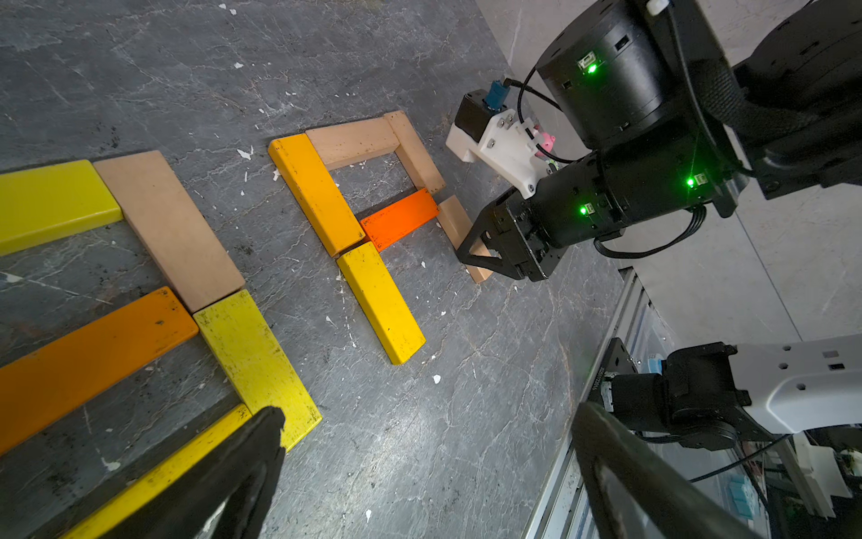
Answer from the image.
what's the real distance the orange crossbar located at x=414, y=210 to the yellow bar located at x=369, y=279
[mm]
84
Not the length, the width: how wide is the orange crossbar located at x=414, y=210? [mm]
29
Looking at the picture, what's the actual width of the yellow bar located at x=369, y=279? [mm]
31
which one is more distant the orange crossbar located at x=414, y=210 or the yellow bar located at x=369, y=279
orange crossbar
